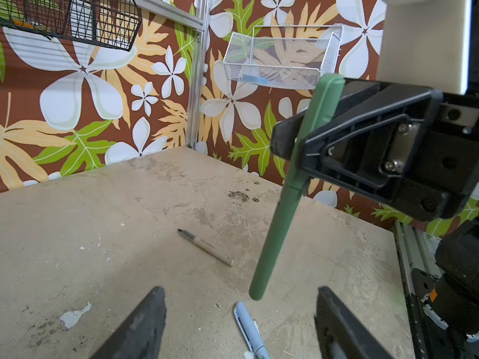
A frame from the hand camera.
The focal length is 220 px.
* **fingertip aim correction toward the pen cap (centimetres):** 0.8 right, then 19.4 down
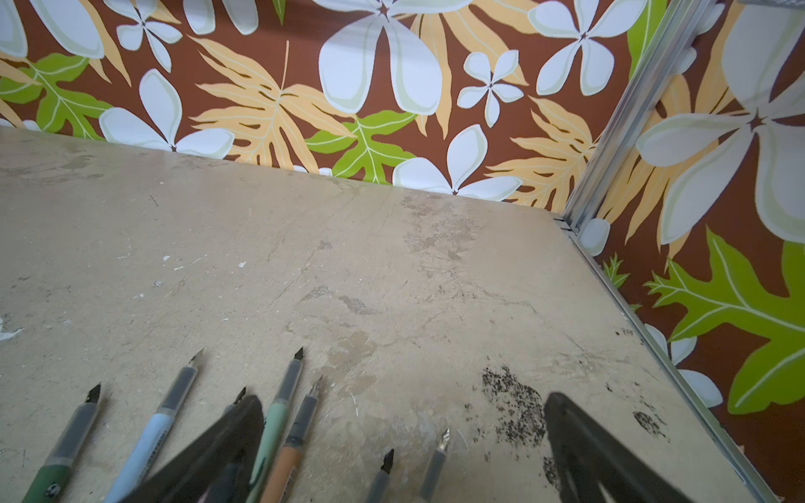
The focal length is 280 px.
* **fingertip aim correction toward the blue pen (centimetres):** 14.0 left, then 7.5 down
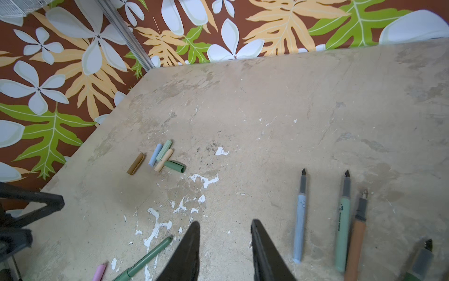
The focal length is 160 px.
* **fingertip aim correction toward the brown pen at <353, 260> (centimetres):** 15.0 right, then 11.0 down
